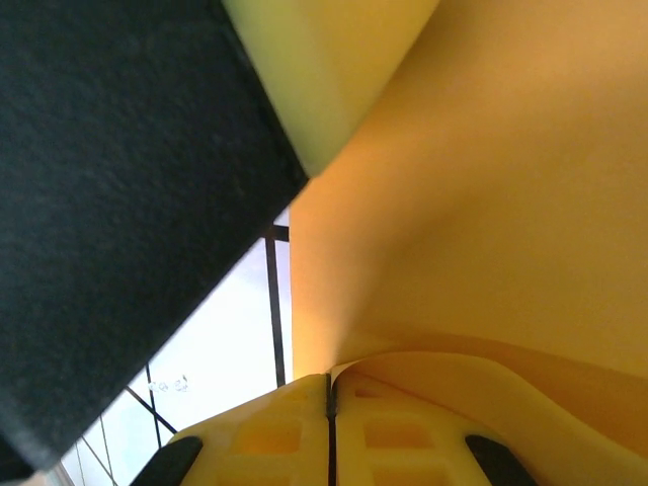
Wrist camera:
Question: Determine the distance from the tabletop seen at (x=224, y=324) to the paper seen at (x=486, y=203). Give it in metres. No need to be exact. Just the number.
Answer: 0.09

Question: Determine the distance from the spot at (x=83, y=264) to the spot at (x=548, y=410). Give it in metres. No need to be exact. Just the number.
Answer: 0.06

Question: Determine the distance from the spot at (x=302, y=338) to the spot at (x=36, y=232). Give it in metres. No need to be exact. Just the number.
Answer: 0.08

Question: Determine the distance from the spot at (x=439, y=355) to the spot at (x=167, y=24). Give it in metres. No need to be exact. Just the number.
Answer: 0.07

